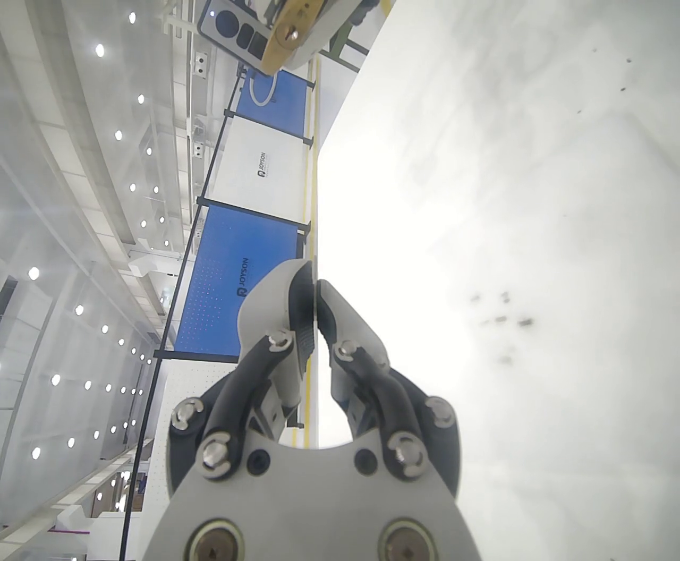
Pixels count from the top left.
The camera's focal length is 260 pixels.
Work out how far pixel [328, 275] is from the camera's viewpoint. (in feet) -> Approx. 1.8 feet
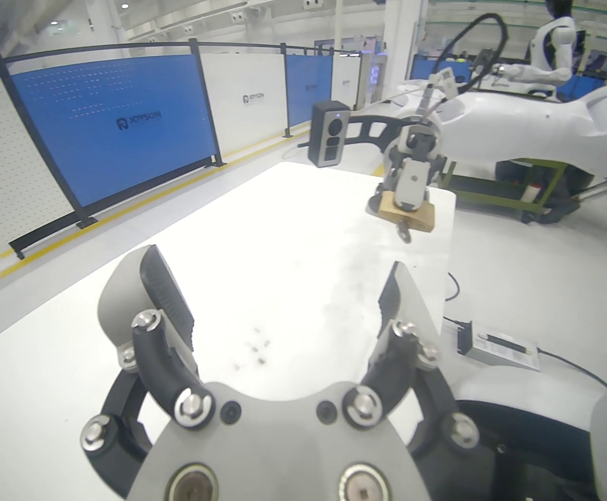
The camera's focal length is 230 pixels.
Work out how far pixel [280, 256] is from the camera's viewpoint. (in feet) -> Approx. 1.5 feet
